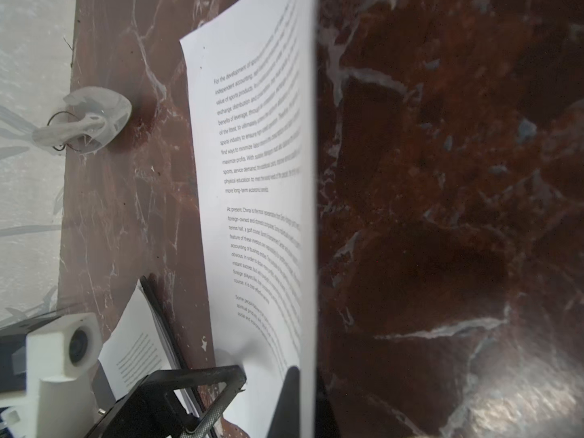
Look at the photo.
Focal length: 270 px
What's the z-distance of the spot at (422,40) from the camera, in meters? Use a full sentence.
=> Relative to the camera, the spot at (422,40) sits at a depth of 0.107 m.
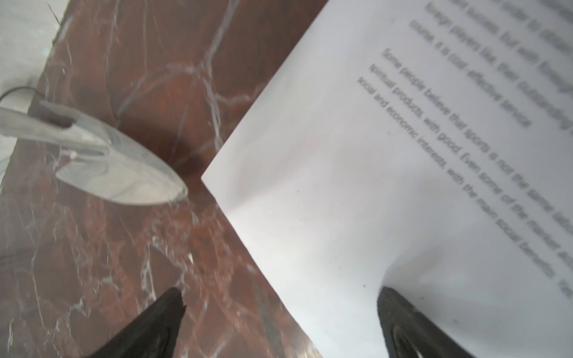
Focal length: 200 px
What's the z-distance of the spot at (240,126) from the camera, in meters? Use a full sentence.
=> Relative to the camera, the spot at (240,126) sits at a depth of 0.117 m.
